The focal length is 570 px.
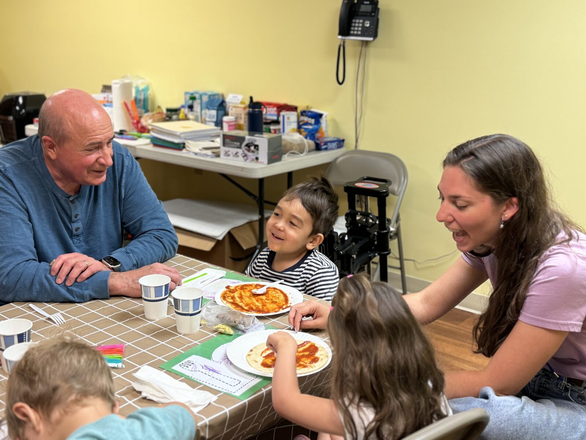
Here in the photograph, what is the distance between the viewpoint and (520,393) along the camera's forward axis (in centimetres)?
145

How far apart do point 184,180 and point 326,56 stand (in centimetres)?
154

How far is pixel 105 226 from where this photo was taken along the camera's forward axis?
6.19ft

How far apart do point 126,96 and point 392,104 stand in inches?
72.1

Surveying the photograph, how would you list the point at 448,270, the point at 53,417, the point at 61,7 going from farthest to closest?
the point at 61,7, the point at 448,270, the point at 53,417

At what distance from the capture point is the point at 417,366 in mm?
1066

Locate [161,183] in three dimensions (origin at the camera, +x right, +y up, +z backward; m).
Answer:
(-1.04, 0.29, -4.52)

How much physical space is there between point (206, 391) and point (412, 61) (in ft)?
8.34

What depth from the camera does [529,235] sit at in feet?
4.42

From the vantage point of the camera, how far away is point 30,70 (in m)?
5.21

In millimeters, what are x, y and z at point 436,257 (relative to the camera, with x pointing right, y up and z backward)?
(846, -219, -3367)

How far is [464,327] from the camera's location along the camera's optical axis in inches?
121

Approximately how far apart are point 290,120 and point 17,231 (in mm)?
2084

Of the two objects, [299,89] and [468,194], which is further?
[299,89]

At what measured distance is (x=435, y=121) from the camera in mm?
3195

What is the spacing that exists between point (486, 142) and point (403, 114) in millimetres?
1985

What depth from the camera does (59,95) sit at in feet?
5.74

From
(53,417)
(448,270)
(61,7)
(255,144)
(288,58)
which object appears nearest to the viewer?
(53,417)

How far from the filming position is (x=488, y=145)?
1351 mm

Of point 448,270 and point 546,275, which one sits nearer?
point 546,275

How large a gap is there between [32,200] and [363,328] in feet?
3.74

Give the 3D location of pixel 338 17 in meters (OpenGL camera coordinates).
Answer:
(0.27, 1.18, -3.33)

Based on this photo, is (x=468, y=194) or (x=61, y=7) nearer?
(x=468, y=194)
